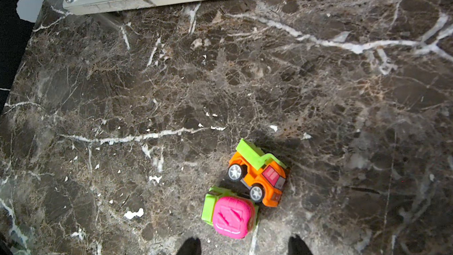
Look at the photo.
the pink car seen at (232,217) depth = 163 mm
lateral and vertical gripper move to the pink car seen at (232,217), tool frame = Left 7 mm / down 45 mm
